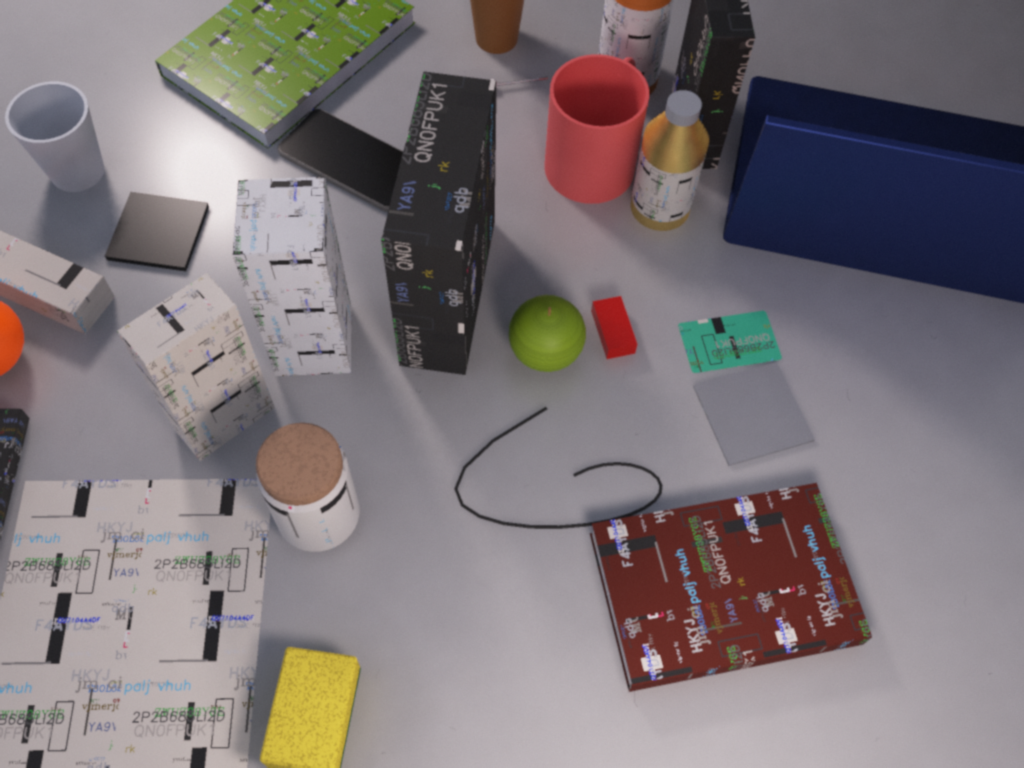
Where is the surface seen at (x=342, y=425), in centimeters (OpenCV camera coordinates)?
(-14.9, 3.7, 94.1)

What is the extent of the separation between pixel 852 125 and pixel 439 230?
1.729 feet

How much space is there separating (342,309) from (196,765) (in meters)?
0.381

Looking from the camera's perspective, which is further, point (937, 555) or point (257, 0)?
point (257, 0)

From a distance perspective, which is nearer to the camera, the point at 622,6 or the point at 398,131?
the point at 622,6

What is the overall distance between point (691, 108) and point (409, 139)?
257mm

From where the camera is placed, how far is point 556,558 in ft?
2.913

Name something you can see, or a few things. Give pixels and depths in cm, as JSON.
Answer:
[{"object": "cup", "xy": [54, 118], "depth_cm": 103.9}, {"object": "mug", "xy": [590, 149], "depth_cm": 99.3}]

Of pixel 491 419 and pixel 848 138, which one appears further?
pixel 491 419

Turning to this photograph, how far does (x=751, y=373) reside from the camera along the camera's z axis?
0.971 m

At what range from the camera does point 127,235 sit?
1.024 meters

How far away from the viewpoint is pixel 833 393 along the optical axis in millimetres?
968

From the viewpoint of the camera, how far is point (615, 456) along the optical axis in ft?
3.062

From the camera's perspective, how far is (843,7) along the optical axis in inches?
47.31

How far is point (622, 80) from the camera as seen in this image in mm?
1025

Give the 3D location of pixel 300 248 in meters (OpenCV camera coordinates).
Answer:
(-0.158, -0.101, 0.800)

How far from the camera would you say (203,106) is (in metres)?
1.112

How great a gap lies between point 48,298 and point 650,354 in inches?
21.45
